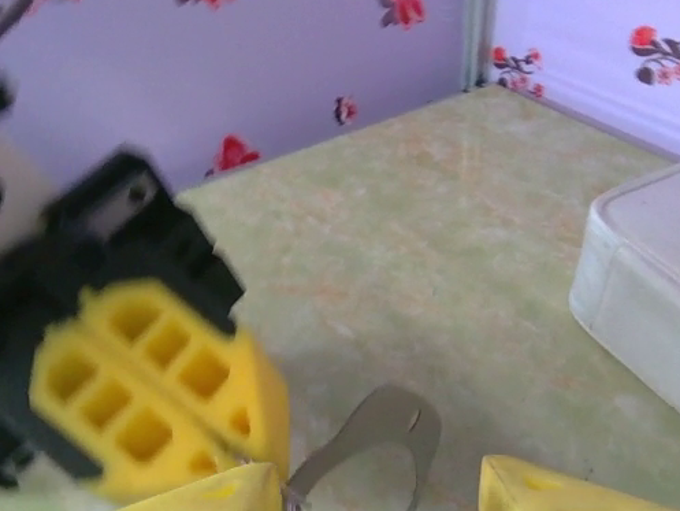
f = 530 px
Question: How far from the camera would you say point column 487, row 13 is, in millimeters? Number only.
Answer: 792

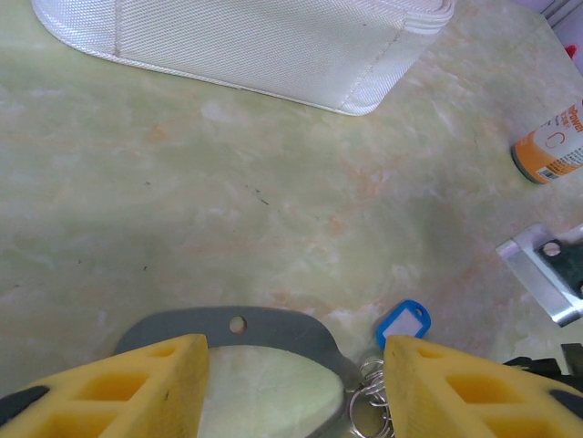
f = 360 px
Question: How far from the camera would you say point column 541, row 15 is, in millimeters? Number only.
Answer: 622

